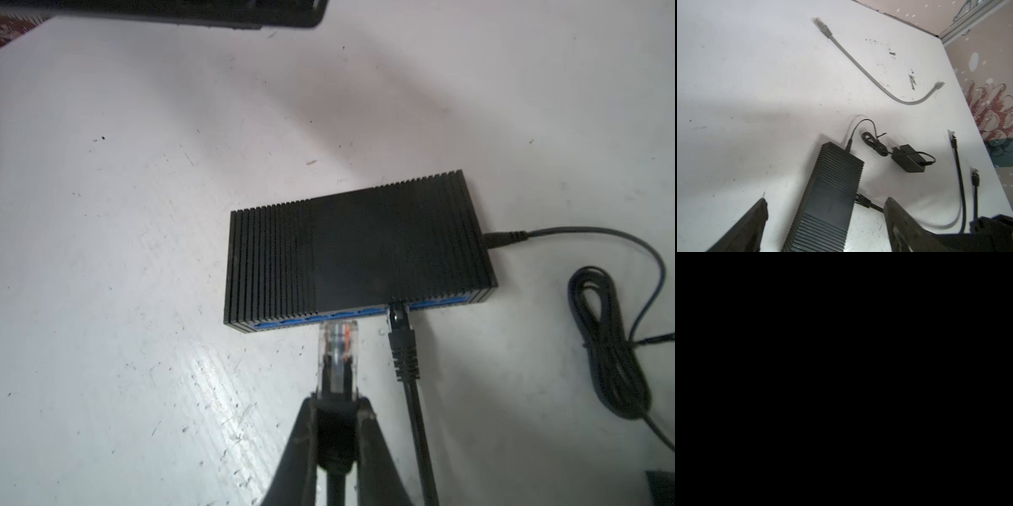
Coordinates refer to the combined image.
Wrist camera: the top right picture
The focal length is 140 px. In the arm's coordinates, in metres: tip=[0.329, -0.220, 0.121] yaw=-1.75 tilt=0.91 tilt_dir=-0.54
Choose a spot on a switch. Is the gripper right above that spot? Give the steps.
Switch: at (831, 196)
Spot straight below the gripper: (788, 193)
Error right in the picture ≈ 0.050 m
Error up in the picture ≈ -0.004 m
Picture right, in the arm's axes = (cos(yaw), sin(yaw)) = (cos(-1.75), sin(-1.75)) = (-0.178, -0.984)
Picture up, in the arm's axes = (-sin(yaw), cos(yaw)) = (0.984, -0.178)
Move = error right * picture right + error up * picture up = 0.050 * (-0.178, -0.984) + (-0.004) * (0.984, -0.178) = (-0.013, -0.048) m
Target = tip + move = (0.329, -0.220) + (-0.013, -0.048) = (0.316, -0.268) m
Length of the move = sqrt((-0.013)^2 + (-0.048)^2) = 0.050 m
Lined up (within 0.02 m)? 0.050 >= 0.02, so no
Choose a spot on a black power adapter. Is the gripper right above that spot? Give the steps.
Black power adapter: at (907, 159)
Spot straight below the gripper: (788, 193)
Error right in the picture ≈ 0.205 m
Error up in the picture ≈ 0.047 m
Picture right, in the arm's axes = (cos(yaw), sin(yaw)) = (cos(-1.75), sin(-1.75)) = (-0.178, -0.984)
Picture up, in the arm's axes = (-sin(yaw), cos(yaw)) = (0.984, -0.178)
Move = error right * picture right + error up * picture up = 0.205 * (-0.178, -0.984) + 0.047 * (0.984, -0.178) = (0.010, -0.210) m
Target = tip + move = (0.329, -0.220) + (0.010, -0.210) = (0.339, -0.430) m
Length of the move = sqrt(0.010^2 + (-0.210)^2) = 0.210 m
Lined up (within 0.02 m)? 0.210 >= 0.02, so no
